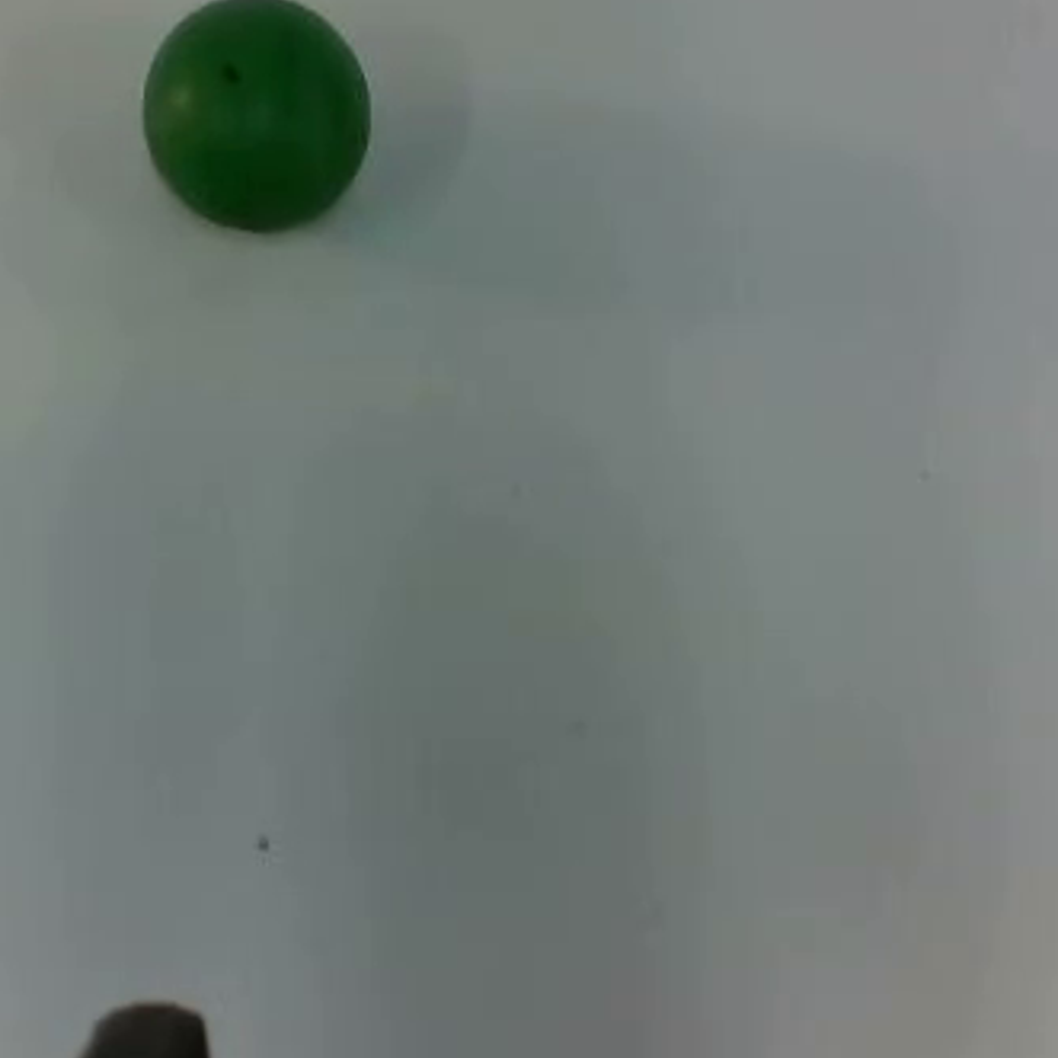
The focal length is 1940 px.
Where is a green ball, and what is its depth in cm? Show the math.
Location: (257, 110)
Opposite edges: (142, 113), (369, 113)
Size in the image = 369 - 142 = 227 px
Actual size ~ 4.3 cm
Depth = focal length * actual size / size in the image = 1940 * 4.3 / 227 = 36.7 cm
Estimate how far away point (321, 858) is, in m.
0.361
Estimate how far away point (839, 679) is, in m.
0.372
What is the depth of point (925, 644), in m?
0.374
